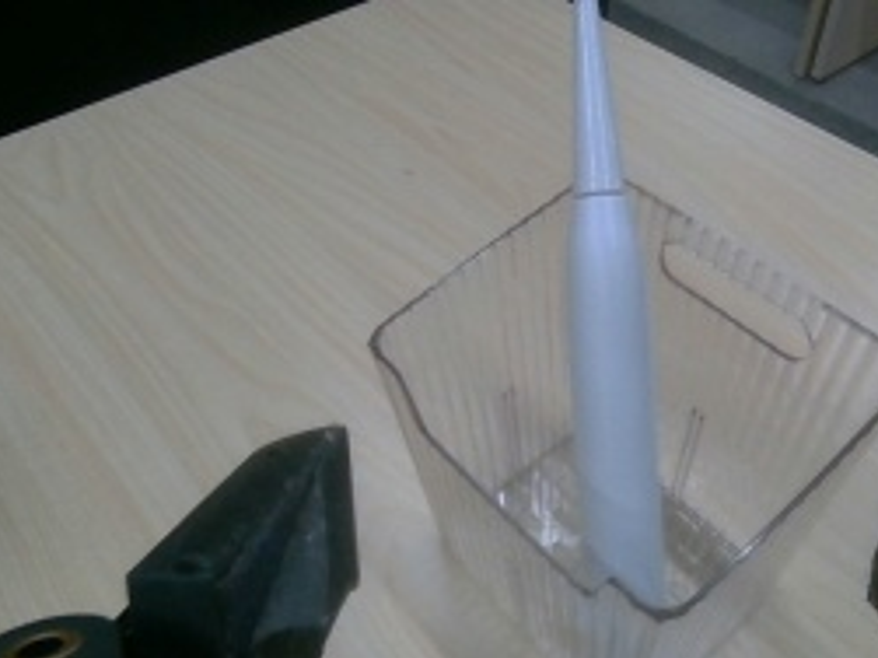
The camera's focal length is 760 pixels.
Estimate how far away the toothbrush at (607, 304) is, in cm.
21.7
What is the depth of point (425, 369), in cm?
22.5
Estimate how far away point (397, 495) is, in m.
0.29
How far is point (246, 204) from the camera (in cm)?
40.2
